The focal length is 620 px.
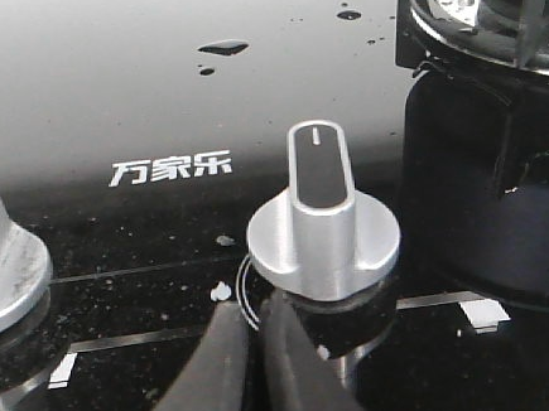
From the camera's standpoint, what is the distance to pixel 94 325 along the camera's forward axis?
17.7cm

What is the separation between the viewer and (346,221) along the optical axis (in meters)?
0.150

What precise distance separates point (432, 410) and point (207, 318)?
0.208ft

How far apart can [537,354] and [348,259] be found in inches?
2.03

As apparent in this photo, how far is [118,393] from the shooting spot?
0.519ft

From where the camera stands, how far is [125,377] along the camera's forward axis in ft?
0.531

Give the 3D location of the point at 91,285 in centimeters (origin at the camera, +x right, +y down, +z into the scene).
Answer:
(-5.6, 2.4, 19.0)

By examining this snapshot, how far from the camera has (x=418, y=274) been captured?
7.23 inches

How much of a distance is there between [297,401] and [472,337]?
9.7 centimetres

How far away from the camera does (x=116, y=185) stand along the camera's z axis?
23.1 cm

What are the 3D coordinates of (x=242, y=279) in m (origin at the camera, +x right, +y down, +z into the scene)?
(-0.009, 0.022, 0.187)

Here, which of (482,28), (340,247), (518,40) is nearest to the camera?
(340,247)

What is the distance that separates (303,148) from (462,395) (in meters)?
0.072

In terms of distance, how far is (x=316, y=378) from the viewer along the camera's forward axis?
0.087m

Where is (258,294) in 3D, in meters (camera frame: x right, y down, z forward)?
(-0.005, 0.026, 0.181)

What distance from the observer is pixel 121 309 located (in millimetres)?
181

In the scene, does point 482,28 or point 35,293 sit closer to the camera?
point 35,293

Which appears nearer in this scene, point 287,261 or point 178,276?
point 287,261

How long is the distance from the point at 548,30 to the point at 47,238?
230 millimetres

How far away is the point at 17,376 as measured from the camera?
0.539ft

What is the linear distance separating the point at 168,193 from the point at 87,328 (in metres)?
0.064

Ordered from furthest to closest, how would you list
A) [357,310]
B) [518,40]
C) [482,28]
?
[482,28] → [518,40] → [357,310]
